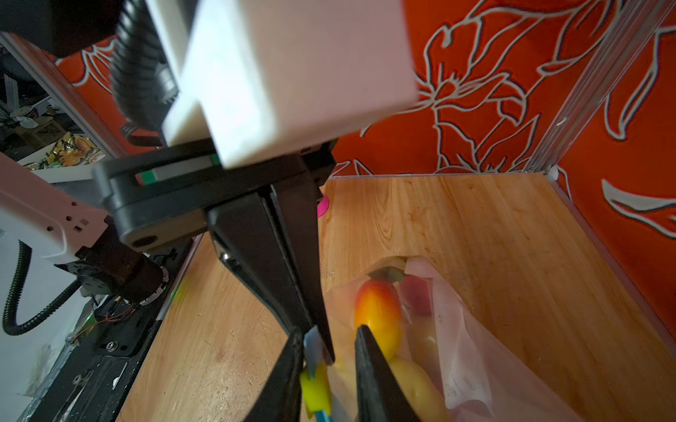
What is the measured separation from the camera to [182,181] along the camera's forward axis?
0.300 feet

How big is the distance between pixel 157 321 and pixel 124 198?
415 millimetres

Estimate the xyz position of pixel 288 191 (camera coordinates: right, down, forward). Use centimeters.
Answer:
(-1.9, -0.5, 10.7)

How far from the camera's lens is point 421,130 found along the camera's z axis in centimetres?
51.8

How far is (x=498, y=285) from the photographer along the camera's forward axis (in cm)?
36.9

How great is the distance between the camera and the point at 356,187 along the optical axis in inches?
21.00

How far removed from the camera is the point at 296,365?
7.4 centimetres

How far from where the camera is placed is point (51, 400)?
0.332m

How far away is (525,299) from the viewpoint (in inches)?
13.86

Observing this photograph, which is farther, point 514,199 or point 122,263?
point 514,199

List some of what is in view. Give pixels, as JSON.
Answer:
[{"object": "red-yellow mango", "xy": [378, 317]}]

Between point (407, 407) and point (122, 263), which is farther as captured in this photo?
point (122, 263)

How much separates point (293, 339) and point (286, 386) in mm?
19

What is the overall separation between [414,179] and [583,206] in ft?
1.014

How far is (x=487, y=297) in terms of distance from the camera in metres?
0.359

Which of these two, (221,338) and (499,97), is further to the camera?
(499,97)

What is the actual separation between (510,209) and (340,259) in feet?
1.110

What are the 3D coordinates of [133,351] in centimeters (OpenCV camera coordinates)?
(-29.8, 21.2, 35.9)
